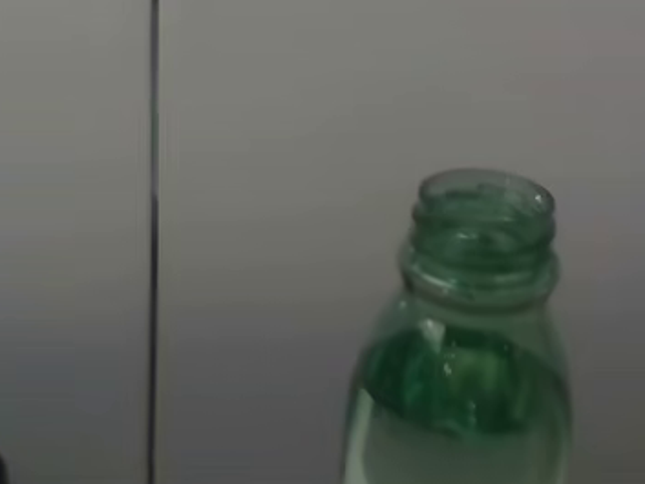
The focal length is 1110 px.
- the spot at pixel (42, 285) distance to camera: 618 mm
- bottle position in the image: (457, 459)
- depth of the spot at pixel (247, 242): 614 mm
